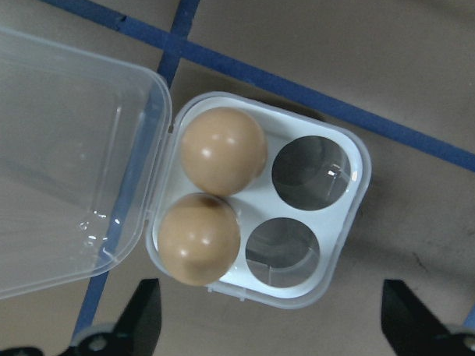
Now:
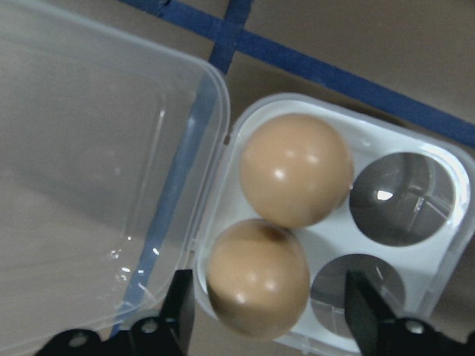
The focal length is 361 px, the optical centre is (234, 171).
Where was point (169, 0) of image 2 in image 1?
[125, 17]
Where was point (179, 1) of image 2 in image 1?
[133, 18]
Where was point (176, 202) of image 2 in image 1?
[136, 184]
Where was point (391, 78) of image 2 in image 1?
[306, 78]
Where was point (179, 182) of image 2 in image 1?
[138, 167]
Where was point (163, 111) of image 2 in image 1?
[119, 107]
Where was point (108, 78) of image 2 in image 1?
[74, 81]
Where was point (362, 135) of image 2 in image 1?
[277, 123]
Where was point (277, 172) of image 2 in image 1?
[205, 151]
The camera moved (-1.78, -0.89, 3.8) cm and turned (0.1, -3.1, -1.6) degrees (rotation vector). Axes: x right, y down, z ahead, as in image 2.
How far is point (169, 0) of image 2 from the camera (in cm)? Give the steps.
Same point in image 1: (125, 17)
Lens distortion: small
Without the rotation = (125, 17) rotated by (-0.1, 3.1, 1.6) degrees = (150, 17)
Shift in x = 150 - 169 = -19 px
Pixels from centre = 150 - 234 = -84 px
Depth = (focal length * move right - pixels from centre * move ahead) / shift = (361 * (-1.78) - (-84) * 3.8) / (-19) = (-642.58 - (-319.2)) / (-19) = -323.38 / (-19) = 17.0 cm
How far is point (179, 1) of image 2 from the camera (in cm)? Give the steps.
Same point in image 1: (133, 18)
Lens distortion: small
Without the rotation = (133, 18) rotated by (-0.1, 3.1, 1.6) degrees = (158, 18)
Shift in x = 158 - 179 = -21 px
Pixels from centre = 158 - 234 = -76 px
Depth = (focal length * move right - pixels from centre * move ahead) / shift = (361 * (-1.78) - (-76) * 3.8) / (-21) = (-642.58 - (-288.8)) / (-21) = -353.78 / (-21) = 16.8 cm
